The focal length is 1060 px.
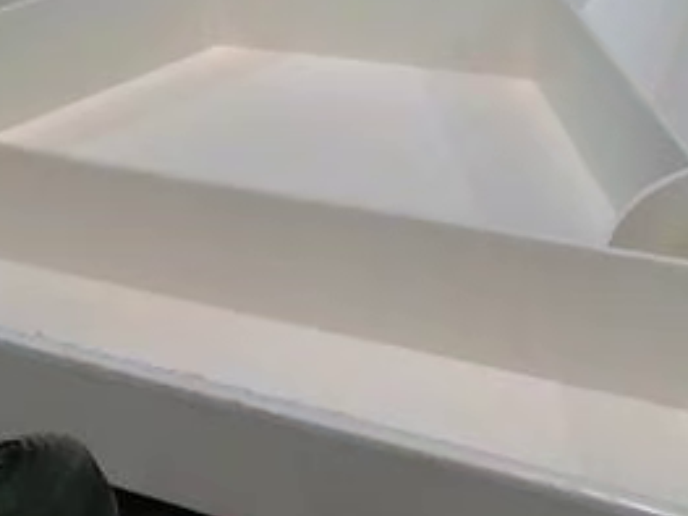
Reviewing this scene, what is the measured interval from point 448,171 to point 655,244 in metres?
0.056

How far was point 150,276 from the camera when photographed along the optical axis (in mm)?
183

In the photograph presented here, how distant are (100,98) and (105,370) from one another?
12.7 centimetres

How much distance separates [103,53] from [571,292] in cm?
14.0

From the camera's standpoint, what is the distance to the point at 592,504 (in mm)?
114

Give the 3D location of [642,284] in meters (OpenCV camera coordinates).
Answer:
(0.039, 0.003, 0.141)

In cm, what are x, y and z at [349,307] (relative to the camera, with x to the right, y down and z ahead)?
(0.1, 0.8, 16.8)

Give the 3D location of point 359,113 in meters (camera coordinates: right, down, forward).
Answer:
(0.003, -0.030, 0.227)

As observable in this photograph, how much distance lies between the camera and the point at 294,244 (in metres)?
0.167

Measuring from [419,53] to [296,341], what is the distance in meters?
0.091

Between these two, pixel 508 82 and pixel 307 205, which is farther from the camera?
pixel 508 82

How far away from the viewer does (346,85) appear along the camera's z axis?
0.236 metres

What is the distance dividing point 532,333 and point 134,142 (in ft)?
0.360

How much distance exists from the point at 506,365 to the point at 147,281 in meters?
0.065

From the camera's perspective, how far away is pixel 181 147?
0.223 metres

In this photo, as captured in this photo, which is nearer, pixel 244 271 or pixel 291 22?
pixel 244 271

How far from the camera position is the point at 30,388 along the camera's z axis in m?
0.143

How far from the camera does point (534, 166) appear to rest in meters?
0.201

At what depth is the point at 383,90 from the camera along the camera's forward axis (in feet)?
0.765

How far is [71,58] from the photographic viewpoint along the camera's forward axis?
24.0 centimetres
